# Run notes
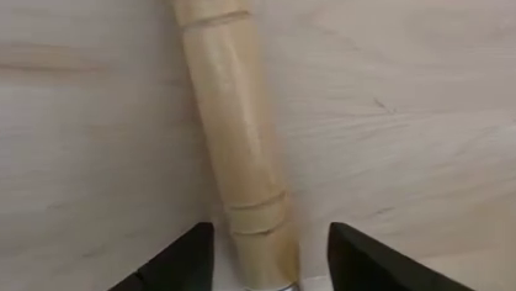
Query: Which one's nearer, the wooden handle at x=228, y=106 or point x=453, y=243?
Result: the wooden handle at x=228, y=106
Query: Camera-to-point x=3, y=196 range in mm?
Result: 92 mm
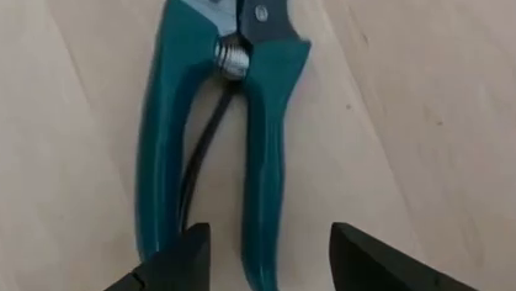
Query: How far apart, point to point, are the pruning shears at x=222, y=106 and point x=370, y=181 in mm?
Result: 63 mm
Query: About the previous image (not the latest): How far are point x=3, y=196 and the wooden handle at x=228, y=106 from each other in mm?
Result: 60 mm
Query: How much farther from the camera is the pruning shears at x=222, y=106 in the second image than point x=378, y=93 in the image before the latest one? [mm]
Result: 25 mm
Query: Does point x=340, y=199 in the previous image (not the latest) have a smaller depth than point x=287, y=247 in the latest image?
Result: yes
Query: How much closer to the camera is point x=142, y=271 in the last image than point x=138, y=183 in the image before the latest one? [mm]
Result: 30 mm
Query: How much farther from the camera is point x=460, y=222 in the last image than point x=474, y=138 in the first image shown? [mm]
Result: 21 mm
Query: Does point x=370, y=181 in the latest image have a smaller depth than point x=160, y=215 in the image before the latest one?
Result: no
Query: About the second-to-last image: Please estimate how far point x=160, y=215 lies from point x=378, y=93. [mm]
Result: 74 mm
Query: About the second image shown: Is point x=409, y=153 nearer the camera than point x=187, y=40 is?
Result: no
